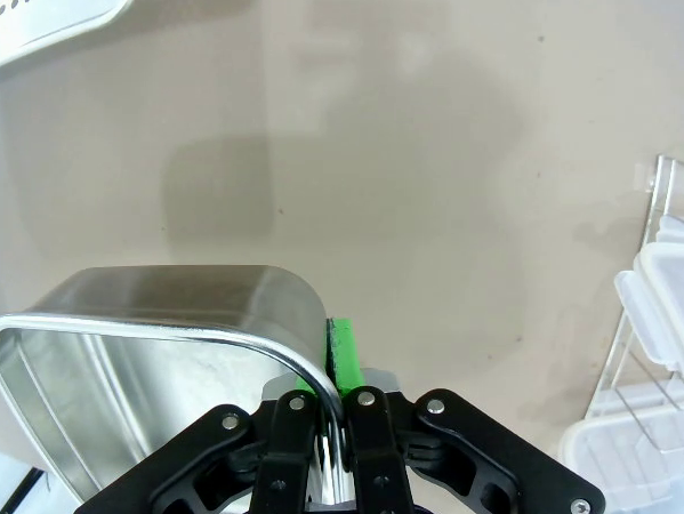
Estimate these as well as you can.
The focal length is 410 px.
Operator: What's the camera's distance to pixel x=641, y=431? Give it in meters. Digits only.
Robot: 0.293
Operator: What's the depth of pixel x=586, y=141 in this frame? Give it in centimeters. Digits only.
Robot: 22.2
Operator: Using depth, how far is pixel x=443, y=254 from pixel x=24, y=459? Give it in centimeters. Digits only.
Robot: 59.4
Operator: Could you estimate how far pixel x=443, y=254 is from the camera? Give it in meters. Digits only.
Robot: 0.254
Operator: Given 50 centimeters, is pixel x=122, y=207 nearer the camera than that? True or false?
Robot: True
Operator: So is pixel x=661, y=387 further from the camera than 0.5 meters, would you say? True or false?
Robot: False
